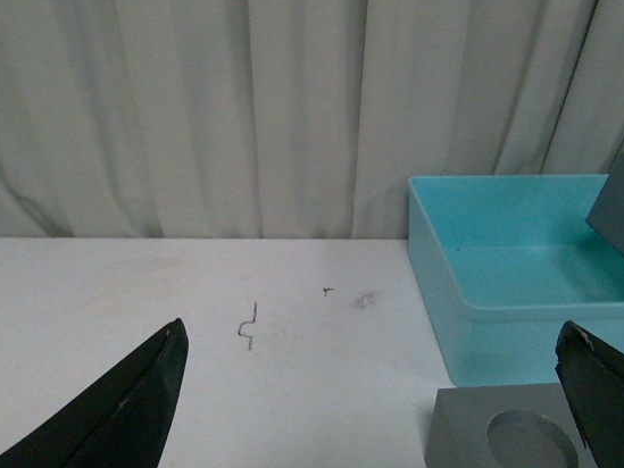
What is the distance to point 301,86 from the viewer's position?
478 millimetres

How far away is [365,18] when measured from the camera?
1.470ft

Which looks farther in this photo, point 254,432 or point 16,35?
point 16,35

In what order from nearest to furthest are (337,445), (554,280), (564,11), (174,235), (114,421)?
(114,421)
(337,445)
(564,11)
(554,280)
(174,235)

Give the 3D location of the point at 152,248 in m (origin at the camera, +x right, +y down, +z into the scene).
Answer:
(-0.206, 0.018, 0.592)

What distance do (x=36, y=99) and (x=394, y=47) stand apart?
0.380 meters

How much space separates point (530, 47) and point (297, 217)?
325 mm

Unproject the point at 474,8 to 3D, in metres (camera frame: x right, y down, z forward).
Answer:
(0.162, -0.225, 0.445)

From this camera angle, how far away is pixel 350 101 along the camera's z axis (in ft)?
1.614

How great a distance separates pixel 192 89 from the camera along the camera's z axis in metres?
0.479

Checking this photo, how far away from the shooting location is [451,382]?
0.401 meters

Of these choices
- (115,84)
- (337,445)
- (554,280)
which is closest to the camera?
(337,445)

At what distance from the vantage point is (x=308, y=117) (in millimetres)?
500

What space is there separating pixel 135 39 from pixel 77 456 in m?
0.464

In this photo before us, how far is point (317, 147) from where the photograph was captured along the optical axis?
20.56 inches

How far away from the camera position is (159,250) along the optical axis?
587mm

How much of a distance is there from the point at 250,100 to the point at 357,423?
341mm

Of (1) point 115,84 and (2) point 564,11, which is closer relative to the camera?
(2) point 564,11

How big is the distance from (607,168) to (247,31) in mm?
456

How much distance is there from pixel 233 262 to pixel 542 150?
15.58 inches

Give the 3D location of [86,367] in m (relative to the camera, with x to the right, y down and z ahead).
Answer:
(-0.209, 0.124, 0.424)

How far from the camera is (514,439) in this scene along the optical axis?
10.80 inches

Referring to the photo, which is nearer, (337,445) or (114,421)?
(114,421)
